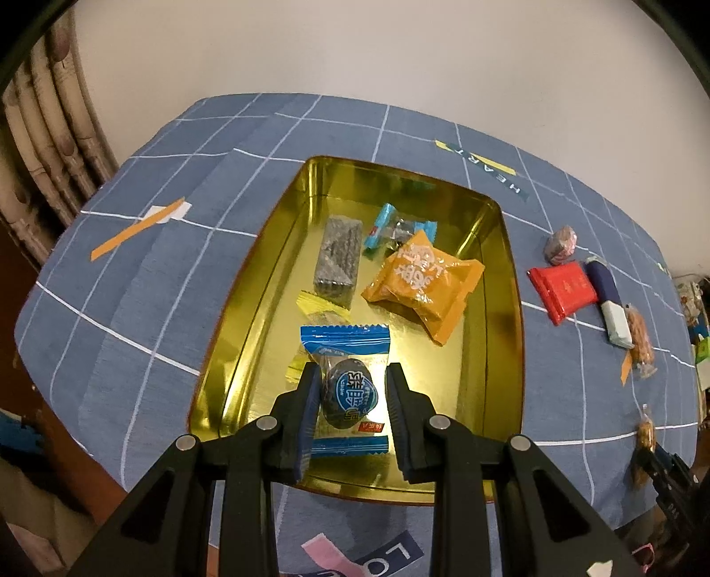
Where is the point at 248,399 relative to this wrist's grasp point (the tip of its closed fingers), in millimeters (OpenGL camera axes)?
(-68, -28, -29)

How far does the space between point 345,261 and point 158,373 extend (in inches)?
6.35

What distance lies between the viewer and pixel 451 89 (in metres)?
0.341

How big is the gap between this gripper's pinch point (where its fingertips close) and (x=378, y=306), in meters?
0.081

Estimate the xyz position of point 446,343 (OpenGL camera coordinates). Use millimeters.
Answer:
(69, -31, -194)

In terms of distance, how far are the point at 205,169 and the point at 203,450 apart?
0.324m

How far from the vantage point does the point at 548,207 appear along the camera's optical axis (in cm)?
30.7

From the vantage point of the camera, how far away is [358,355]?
12.1 centimetres

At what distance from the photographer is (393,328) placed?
197mm

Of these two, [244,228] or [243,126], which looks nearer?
[244,228]

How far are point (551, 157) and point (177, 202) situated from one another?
623mm

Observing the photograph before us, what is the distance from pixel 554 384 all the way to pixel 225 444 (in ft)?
0.799

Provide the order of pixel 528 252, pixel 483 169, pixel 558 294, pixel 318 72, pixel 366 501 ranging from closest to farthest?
pixel 366 501
pixel 558 294
pixel 528 252
pixel 483 169
pixel 318 72

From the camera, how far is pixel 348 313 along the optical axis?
0.193 metres

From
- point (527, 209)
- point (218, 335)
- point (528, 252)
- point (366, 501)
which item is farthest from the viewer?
point (527, 209)

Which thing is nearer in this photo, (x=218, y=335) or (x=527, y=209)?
(x=218, y=335)

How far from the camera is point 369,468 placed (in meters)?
0.147

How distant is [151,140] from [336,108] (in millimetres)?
329

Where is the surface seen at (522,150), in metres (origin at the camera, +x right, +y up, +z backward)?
(0.320, 0.289, -0.390)

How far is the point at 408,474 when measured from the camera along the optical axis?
0.065m

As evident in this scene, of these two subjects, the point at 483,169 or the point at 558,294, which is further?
the point at 483,169

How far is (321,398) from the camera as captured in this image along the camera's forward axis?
0.364ft

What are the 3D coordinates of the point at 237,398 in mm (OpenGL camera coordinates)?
(-75, -62, -157)

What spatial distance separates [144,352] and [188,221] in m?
0.131

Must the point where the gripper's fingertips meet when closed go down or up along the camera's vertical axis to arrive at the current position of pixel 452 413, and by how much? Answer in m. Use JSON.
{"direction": "down", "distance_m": 0.042}

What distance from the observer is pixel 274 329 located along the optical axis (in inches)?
7.29

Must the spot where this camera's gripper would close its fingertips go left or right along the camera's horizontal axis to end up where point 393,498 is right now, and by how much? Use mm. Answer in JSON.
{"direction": "right", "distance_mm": 20}
